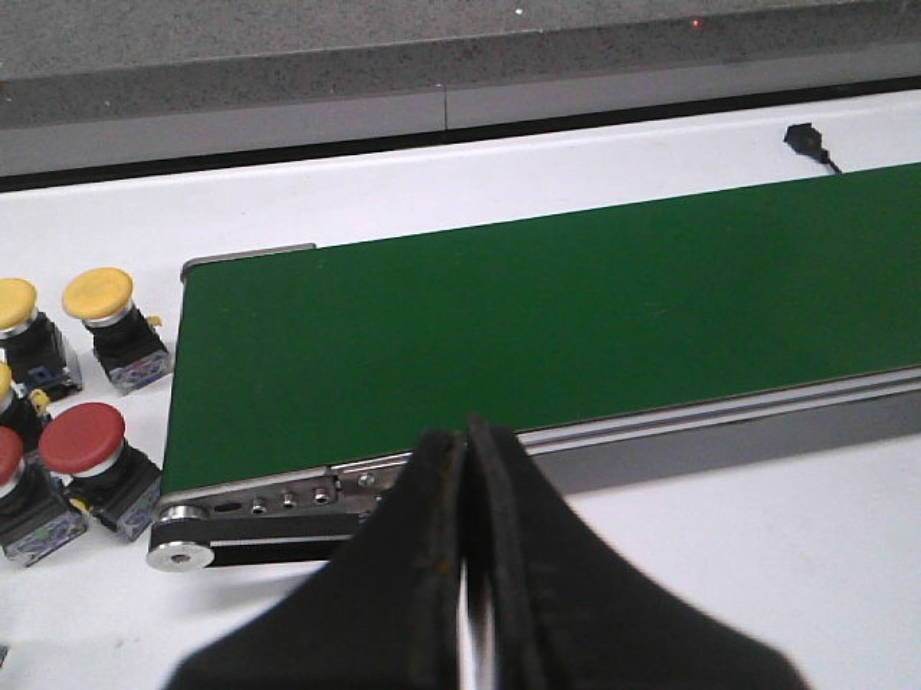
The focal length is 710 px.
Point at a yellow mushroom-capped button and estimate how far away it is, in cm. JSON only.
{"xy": [100, 293], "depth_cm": 40.0}
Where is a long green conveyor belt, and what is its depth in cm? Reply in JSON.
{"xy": [576, 316], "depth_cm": 38.9}
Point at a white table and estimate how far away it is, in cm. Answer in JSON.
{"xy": [747, 575], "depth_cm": 36.5}
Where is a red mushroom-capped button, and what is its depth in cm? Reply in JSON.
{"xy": [82, 439], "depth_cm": 33.6}
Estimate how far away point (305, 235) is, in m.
0.537
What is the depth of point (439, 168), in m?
0.589
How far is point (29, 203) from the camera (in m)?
0.566
